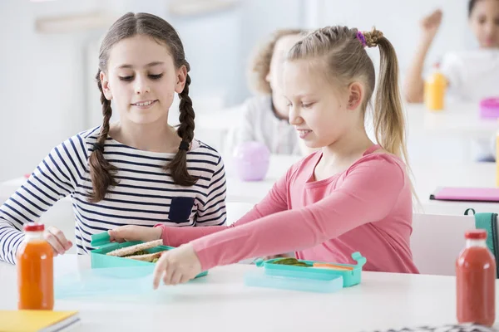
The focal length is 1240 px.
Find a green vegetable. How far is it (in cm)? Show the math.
Pixel: (291, 262)
Edges: (273, 261), (311, 265)
Apparent size = sqrt((311 - 273)**2 + (265 - 261)**2) = 38 px
Actual size ~ 7.1 cm
Distance = focal length * actual size / apparent size = 1240 * 7.1 / 38 = 231.7 cm
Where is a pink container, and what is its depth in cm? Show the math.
Pixel: (251, 161)
Edges: (249, 180), (254, 142)
Apparent size = sqrt((254 - 249)**2 + (180 - 142)**2) = 38 px
Actual size ~ 10.6 cm
Distance = focal length * actual size / apparent size = 1240 * 10.6 / 38 = 345.9 cm
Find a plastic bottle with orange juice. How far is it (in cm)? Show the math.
Pixel: (35, 270)
Edges: (34, 223), (36, 309)
Apparent size = sqrt((36 - 34)**2 + (309 - 223)**2) = 86 px
Actual size ~ 14.3 cm
Distance = focal length * actual size / apparent size = 1240 * 14.3 / 86 = 206.2 cm
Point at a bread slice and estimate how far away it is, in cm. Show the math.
Pixel: (135, 248)
Edges: (106, 254), (162, 241)
Apparent size = sqrt((162 - 106)**2 + (254 - 241)**2) = 57 px
Actual size ~ 10.7 cm
Distance = focal length * actual size / apparent size = 1240 * 10.7 / 57 = 232.8 cm
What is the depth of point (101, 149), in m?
2.645
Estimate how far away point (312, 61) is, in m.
2.452
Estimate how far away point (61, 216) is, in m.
3.279
